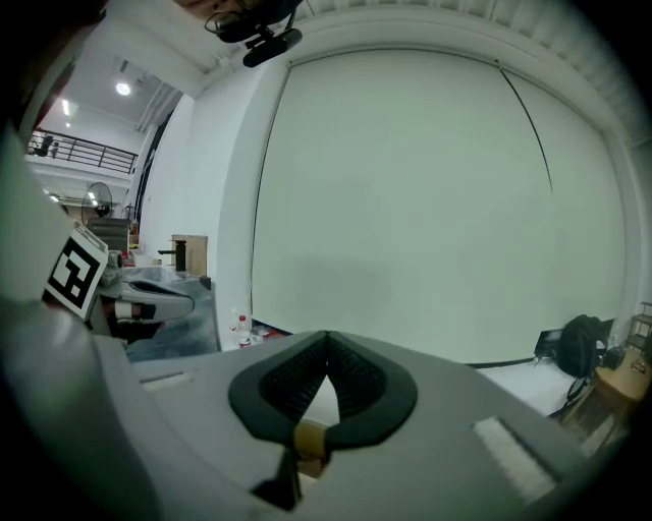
Q1. Estimate the extra distance from the camera to the surface at (284,117) compared with the surface at (449,221). [mm]
A1. 241 millimeters

